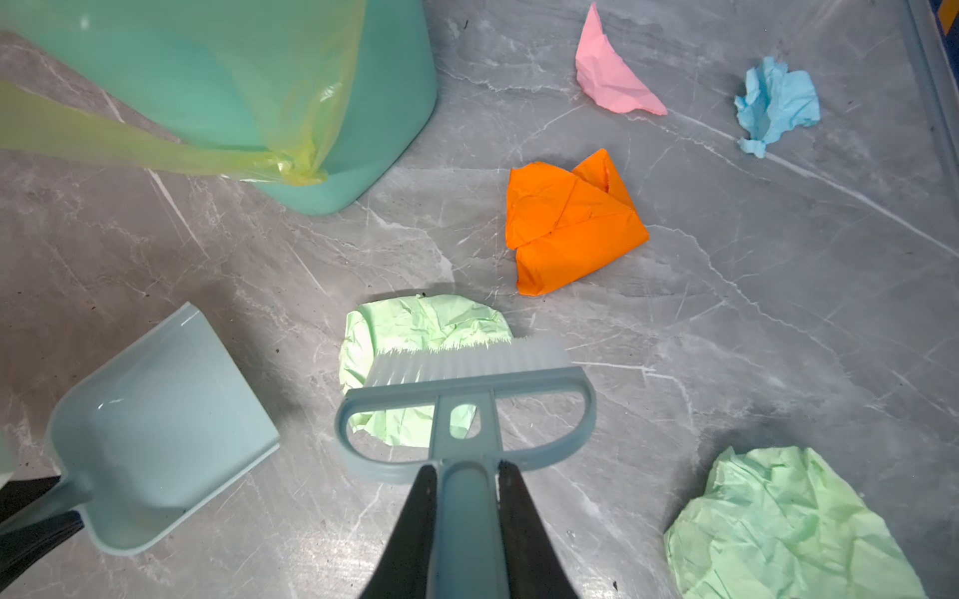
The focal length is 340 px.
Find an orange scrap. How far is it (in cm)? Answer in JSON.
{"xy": [574, 225], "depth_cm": 25.5}
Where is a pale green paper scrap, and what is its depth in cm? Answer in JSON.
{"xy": [780, 533], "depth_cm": 19.0}
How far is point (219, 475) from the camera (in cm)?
25.7
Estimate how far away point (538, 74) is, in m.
0.31
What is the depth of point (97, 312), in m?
0.32
